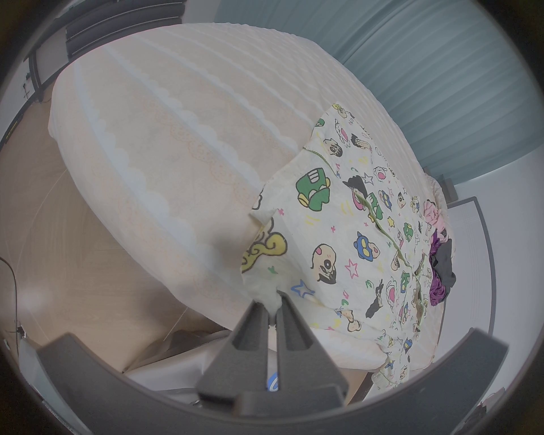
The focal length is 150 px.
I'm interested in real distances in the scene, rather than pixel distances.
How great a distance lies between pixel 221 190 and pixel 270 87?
21.1 cm

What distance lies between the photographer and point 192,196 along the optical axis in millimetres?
108

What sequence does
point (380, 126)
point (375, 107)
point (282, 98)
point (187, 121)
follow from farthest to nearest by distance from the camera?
point (375, 107) → point (380, 126) → point (282, 98) → point (187, 121)

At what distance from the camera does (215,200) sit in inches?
4.57

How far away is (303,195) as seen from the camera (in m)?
0.152

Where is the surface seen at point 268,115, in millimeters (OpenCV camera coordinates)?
(-4, -134, 171)

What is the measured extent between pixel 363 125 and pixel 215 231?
1.538ft

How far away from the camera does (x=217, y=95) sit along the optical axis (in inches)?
5.69

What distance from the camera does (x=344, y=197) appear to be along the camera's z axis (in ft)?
0.575

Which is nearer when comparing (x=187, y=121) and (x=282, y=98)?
(x=187, y=121)

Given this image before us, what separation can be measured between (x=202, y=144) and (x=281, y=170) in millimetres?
83

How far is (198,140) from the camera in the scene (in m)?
0.120

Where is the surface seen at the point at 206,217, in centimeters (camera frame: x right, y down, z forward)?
(-5.1, 0.0, 11.0)

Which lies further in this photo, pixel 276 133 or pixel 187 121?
pixel 276 133

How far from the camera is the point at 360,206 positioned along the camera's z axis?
0.184 m

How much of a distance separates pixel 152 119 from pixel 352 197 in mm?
245

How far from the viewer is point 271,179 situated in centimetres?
14.4

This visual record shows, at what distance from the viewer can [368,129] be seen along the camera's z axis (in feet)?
1.148

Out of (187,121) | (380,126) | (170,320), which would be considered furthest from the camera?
(380,126)

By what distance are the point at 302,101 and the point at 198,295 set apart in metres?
0.321

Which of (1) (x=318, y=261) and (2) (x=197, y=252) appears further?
(1) (x=318, y=261)

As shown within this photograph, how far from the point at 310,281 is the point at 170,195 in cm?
13.9

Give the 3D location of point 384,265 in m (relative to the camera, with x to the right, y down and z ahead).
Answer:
(0.182, 0.078, 0.195)
